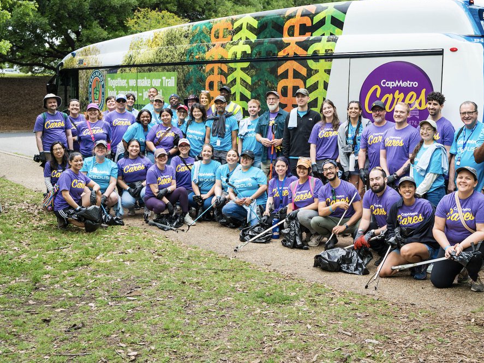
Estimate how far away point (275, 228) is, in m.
8.08
